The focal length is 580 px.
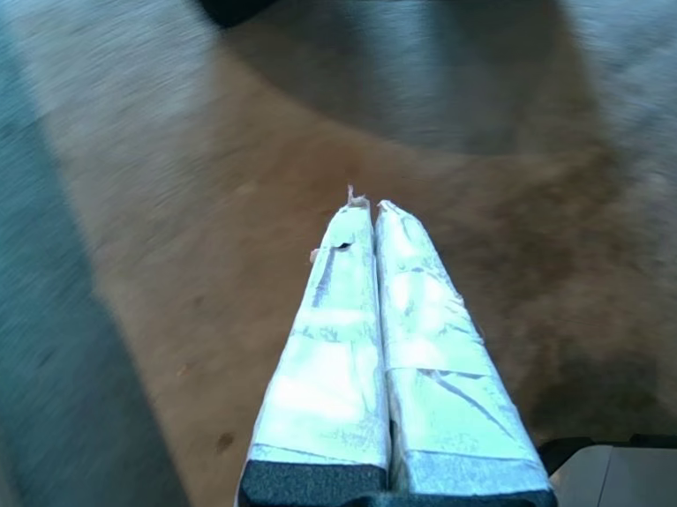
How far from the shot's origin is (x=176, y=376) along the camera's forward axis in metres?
0.737

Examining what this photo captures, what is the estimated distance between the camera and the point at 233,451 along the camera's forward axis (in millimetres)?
717

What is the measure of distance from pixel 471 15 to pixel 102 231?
63.7cm

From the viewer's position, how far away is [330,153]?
32.25 inches

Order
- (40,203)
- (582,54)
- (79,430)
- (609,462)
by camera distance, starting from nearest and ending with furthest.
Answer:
(609,462) < (79,430) < (40,203) < (582,54)

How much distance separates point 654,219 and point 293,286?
1.672 feet

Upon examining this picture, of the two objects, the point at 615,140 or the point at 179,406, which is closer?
the point at 179,406

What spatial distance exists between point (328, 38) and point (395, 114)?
0.161 m

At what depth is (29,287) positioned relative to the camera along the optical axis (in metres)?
0.760

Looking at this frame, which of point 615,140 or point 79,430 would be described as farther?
point 615,140

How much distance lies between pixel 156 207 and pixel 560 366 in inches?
23.07

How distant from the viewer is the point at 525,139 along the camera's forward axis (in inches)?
32.76

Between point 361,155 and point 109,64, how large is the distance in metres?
0.407

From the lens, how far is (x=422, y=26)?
874 millimetres

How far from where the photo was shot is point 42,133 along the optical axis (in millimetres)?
818

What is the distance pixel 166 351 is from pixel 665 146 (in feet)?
2.490

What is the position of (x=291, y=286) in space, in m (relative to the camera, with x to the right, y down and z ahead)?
(-0.064, 0.044, 0.769)

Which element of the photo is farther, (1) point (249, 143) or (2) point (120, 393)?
(1) point (249, 143)

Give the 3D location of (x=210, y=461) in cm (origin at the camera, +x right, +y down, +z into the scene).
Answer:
(-16.2, 26.2, 71.3)

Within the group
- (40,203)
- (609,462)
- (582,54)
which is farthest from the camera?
(582,54)

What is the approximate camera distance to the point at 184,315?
0.757 meters

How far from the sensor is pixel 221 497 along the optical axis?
2.309ft

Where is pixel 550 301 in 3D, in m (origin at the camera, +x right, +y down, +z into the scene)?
(0.283, 0.065, 0.775)
